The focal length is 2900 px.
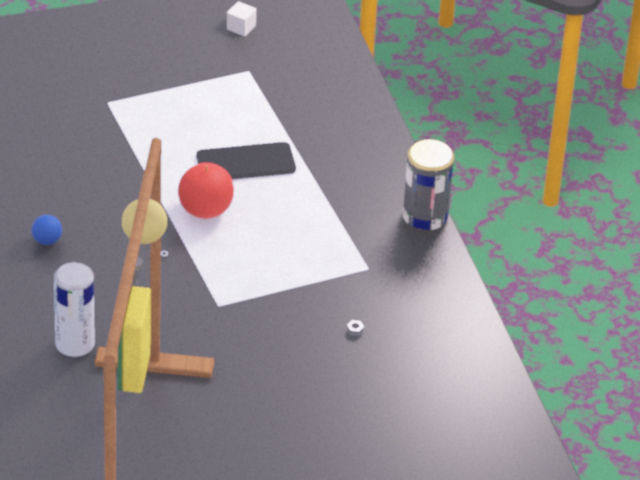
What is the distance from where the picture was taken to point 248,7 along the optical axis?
450.2cm

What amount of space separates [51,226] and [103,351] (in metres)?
0.239

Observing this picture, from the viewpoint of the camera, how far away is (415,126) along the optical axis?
5.344 metres

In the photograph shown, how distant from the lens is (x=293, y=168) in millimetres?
4260

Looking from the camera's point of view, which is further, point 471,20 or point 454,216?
point 471,20

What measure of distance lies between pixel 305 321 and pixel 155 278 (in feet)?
0.935

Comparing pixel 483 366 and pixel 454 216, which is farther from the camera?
pixel 454 216

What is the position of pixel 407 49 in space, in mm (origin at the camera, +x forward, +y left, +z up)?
(5511, -166, 362)

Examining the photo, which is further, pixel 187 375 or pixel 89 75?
pixel 89 75

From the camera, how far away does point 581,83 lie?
17.908ft

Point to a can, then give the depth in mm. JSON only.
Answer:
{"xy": [428, 185], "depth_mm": 4122}

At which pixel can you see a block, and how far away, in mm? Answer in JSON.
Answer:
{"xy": [241, 19], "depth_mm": 4483}

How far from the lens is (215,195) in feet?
13.560

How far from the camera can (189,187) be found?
413.7 centimetres

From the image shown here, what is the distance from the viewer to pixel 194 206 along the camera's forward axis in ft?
13.582

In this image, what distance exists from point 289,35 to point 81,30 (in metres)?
0.323

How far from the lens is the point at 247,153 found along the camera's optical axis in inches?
168.51

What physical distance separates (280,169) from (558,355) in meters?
0.857

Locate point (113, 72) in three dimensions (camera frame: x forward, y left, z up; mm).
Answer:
(4421, 315, 255)
